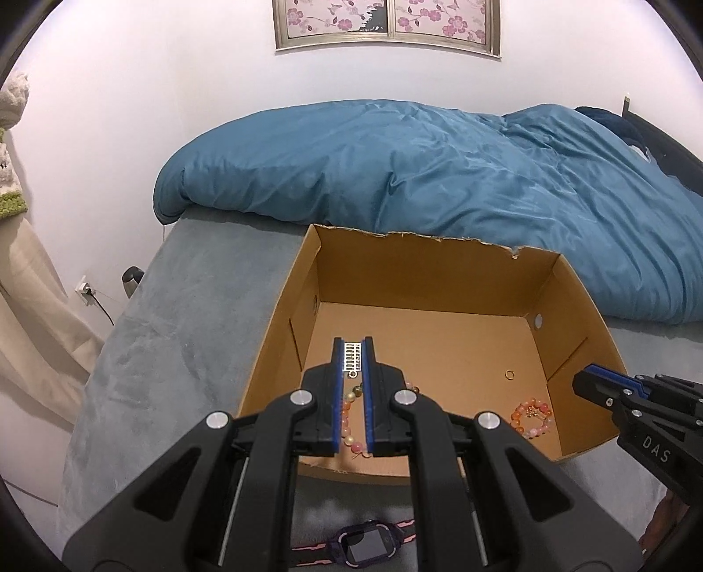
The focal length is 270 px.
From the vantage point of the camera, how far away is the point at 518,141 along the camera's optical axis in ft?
1.74

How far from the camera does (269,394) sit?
6.55 inches

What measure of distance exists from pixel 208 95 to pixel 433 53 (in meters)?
1.43

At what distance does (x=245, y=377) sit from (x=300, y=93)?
1654 millimetres

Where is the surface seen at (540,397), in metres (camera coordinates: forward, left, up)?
(0.236, -0.218, -0.136)

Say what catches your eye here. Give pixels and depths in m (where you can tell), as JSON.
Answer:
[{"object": "small silver ladder-like pendant", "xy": [352, 357]}, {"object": "open cardboard box", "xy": [439, 281], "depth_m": 0.304}, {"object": "multicoloured bead bracelet", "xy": [349, 417]}, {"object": "rumpled blue duvet", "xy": [439, 167], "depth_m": 0.375}, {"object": "orange bead bracelet", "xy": [532, 417]}, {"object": "small gold ring", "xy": [509, 374]}]

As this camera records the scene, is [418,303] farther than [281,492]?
Yes

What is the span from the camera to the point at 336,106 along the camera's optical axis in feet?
1.78

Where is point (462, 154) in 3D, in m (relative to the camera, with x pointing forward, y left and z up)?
(0.402, -0.189, 0.215)

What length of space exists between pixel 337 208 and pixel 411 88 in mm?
1457

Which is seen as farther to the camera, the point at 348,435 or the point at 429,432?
the point at 348,435

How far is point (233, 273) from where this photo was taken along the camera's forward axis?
383 mm

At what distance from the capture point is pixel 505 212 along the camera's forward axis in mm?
323

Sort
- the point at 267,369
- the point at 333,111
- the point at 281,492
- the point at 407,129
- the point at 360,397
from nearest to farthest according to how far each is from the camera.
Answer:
the point at 281,492 < the point at 267,369 < the point at 360,397 < the point at 407,129 < the point at 333,111

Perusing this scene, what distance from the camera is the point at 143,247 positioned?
1.09 metres

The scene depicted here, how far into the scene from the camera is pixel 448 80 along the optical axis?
1.26m

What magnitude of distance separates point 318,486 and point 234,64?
6.270 ft

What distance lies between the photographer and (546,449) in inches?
7.35
